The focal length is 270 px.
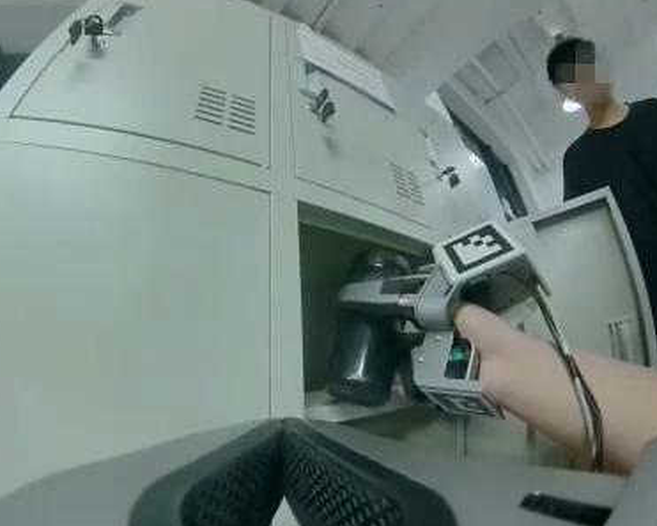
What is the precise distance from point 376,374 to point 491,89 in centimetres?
553.9

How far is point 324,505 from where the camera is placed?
70mm

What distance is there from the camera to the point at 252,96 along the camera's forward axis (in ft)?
1.000

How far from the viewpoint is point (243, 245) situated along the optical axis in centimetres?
22.6

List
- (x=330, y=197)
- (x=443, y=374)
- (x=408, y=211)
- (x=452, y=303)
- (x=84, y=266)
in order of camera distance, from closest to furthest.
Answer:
(x=84, y=266)
(x=443, y=374)
(x=452, y=303)
(x=330, y=197)
(x=408, y=211)

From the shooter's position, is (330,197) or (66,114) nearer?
(66,114)

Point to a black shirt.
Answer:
(656,193)

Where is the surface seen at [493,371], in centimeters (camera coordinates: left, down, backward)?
(-13.7, 8.4, -19.6)

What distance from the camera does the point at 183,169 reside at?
0.216 metres

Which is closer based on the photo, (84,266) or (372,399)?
(84,266)

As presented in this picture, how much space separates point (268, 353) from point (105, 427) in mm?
133

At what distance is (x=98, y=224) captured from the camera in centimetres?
15.7

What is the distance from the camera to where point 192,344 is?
0.172m

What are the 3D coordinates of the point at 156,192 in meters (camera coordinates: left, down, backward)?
(0.141, -0.063, -0.194)

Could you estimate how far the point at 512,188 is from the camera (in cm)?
432.4

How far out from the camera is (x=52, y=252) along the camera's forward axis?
13.0cm

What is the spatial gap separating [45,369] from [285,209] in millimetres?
244

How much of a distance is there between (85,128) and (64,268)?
137mm
